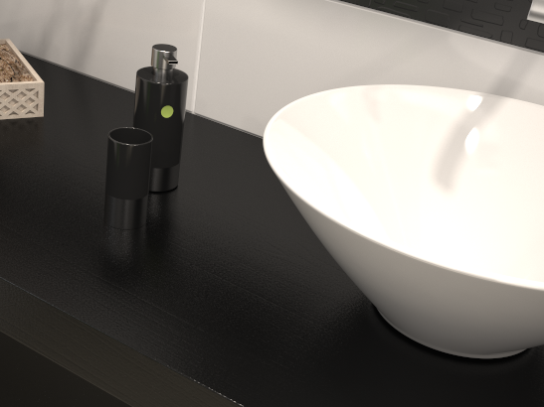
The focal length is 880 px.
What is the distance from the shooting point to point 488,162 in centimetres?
130

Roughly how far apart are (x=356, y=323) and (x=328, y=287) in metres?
0.08

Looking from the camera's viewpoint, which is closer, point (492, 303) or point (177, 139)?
point (492, 303)

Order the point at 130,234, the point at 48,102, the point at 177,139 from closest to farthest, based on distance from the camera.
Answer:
the point at 130,234
the point at 177,139
the point at 48,102

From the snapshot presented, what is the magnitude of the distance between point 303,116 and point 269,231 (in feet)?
0.67

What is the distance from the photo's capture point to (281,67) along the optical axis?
1561mm

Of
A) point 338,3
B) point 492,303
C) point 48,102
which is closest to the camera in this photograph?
point 492,303

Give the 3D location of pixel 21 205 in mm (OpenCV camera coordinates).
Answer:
(-369, 4, 1276)

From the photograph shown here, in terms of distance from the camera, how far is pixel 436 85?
4.67ft

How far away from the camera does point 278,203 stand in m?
1.40

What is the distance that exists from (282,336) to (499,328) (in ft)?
0.87

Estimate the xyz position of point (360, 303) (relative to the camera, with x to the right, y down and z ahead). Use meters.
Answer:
(0.12, 0.13, 1.17)

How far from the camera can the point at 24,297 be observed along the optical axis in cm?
109

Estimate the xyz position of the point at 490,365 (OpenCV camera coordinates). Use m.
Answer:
(0.26, 0.20, 1.08)

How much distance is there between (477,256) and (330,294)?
23 cm

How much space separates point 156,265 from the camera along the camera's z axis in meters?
1.18

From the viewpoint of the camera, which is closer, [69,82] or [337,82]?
[337,82]

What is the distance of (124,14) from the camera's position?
171cm

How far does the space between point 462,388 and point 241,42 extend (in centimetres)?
80

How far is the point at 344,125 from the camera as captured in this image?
49.1 inches

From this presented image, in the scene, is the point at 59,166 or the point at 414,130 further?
the point at 59,166

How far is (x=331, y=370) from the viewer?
103 centimetres

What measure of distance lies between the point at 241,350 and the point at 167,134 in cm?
42
